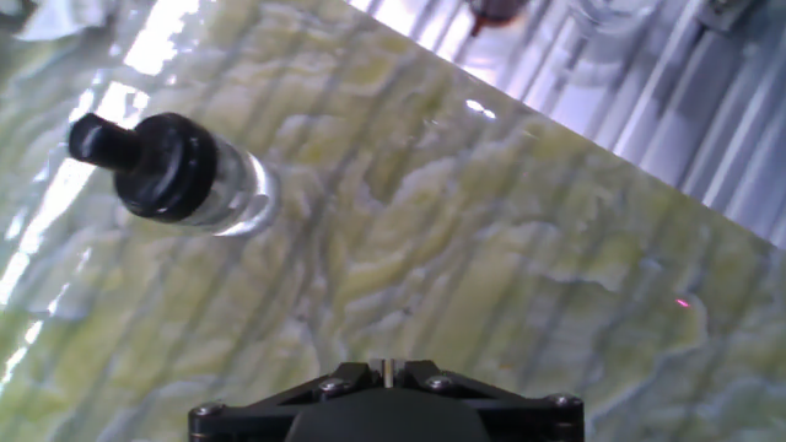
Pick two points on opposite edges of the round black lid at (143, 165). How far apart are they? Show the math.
True size ≈ 5.5 cm
Endpoints: (143, 120), (143, 216)
Size in the image = 216 − 120 = 96 px
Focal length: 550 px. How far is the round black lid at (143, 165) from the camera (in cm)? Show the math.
Depth = focal length × true size / size in the image = 550 × 5.5 / 96 = 31.5 cm
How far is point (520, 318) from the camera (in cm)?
42.7
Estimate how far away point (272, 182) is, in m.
0.417
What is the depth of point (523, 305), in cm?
42.8
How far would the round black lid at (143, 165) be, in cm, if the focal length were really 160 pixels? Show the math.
Depth = focal length × true size / size in the image = 160 × 5.5 / 96 = 9.2 cm
